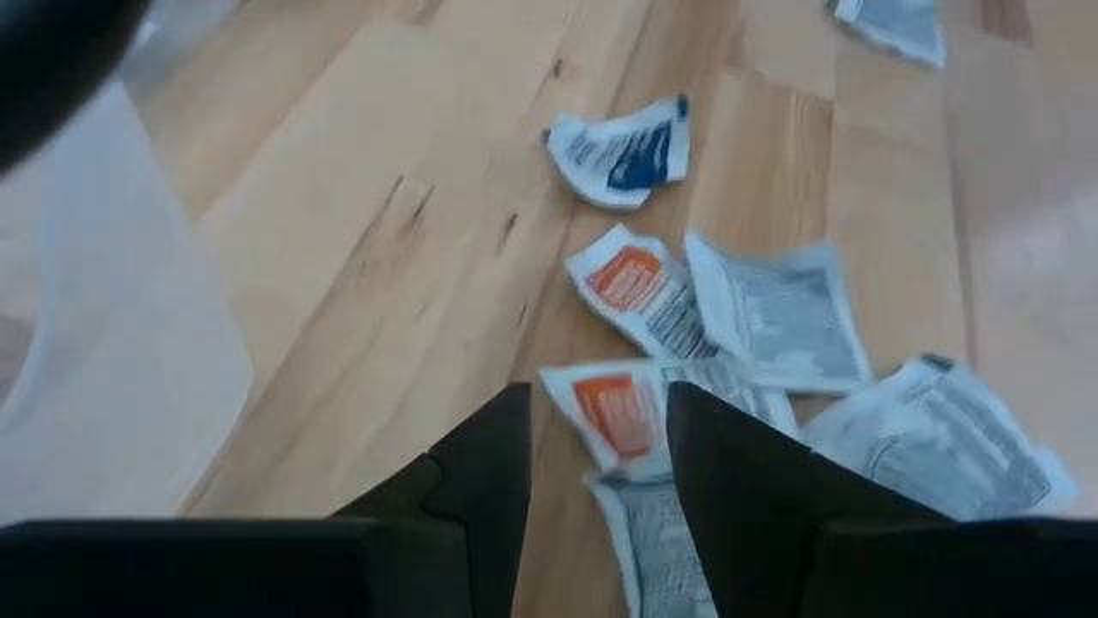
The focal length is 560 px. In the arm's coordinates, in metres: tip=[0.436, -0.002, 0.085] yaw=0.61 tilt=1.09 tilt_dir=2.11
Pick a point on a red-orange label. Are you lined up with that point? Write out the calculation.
Red-orange label: pixel (620, 404)
Spot straight below the gripper: (584, 467)
Error right in the picture ≈ 0.008 m
Error up in the picture ≈ 0.015 m
Picture right, in the arm's axes = (cos(yaw), sin(yaw)) = (cos(0.61), sin(0.61)) = (0.820, 0.573)
Picture up, in the arm's axes = (-sin(yaw), cos(yaw)) = (-0.573, 0.820)
Move = error right × picture right + error up × picture up = 0.008 × (0.820, 0.573) + 0.015 × (-0.573, 0.820) = (-0.002, 0.017) m
New position = tip + move = (0.436, -0.002) + (-0.002, 0.017) = (0.434, 0.015) m
Distance to move = √((-0.002)² + 0.017²) = 0.017 m
Lined up (within 0.02 m)? 0.017 < 0.02, so yes
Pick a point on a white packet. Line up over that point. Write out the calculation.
White packet: pixel (772, 302)
Spot straight below the gripper: (584, 467)
Error right in the picture ≈ 0.052 m
Error up in the picture ≈ 0.045 m
Picture right, in the arm's axes = (cos(yaw), sin(yaw)) = (cos(0.61), sin(0.61)) = (0.820, 0.573)
Picture up, in the arm's axes = (-sin(yaw), cos(yaw)) = (-0.573, 0.820)
Move = error right × picture right + error up × picture up = 0.052 × (0.820, 0.573) + 0.045 × (-0.573, 0.820) = (0.017, 0.067) m
New position = tip + move = (0.436, -0.002) + (0.017, 0.067) = (0.453, 0.065) m
Distance to move = √(0.017² + 0.067²) = 0.069 m
Lined up before moving (within 0.02 m)? 0.069 ≥ 0.02, so no
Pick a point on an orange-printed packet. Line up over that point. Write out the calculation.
Orange-printed packet: pixel (630, 280)
Spot straight below the gripper: (584, 467)
Error right in the picture ≈ 0.013 m
Error up in the picture ≈ 0.050 m
Picture right, in the arm's axes = (cos(yaw), sin(yaw)) = (cos(0.61), sin(0.61)) = (0.820, 0.573)
Picture up, in the arm's axes = (-sin(yaw), cos(yaw)) = (-0.573, 0.820)
Move = error right × picture right + error up × picture up = 0.013 × (0.820, 0.573) + 0.050 × (-0.573, 0.820) = (-0.018, 0.048) m
New position = tip + move = (0.436, -0.002) + (-0.018, 0.048) = (0.418, 0.046) m
Distance to move = √((-0.018)² + 0.048²) = 0.051 m
Lined up before moving (within 0.02 m)? 0.051 ≥ 0.02, so no
